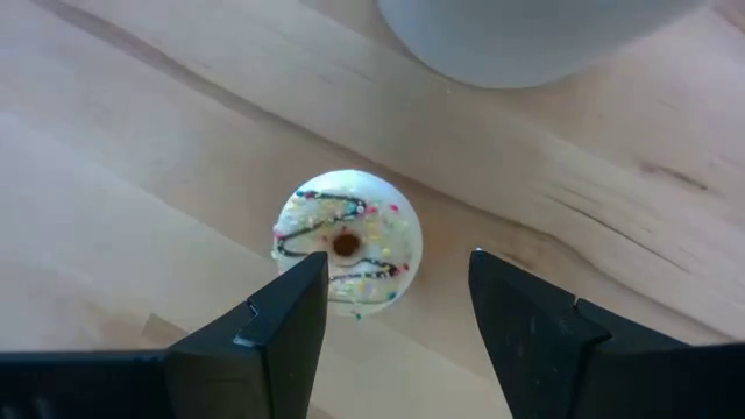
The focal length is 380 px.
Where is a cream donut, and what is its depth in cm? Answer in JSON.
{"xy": [347, 215], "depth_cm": 11.7}
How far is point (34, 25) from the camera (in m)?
0.144
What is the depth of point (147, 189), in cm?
14.6
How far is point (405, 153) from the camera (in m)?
0.132
